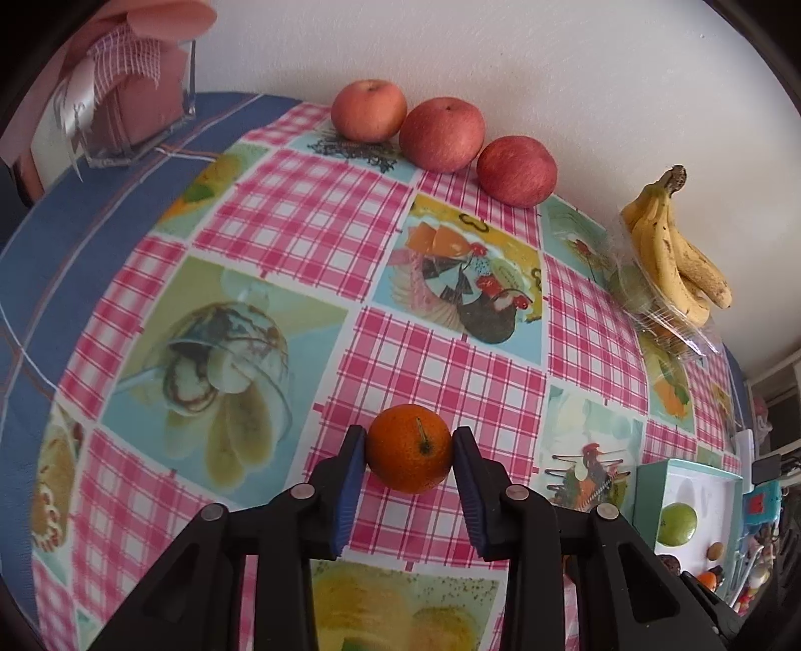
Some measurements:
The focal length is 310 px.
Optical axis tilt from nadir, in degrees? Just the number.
30
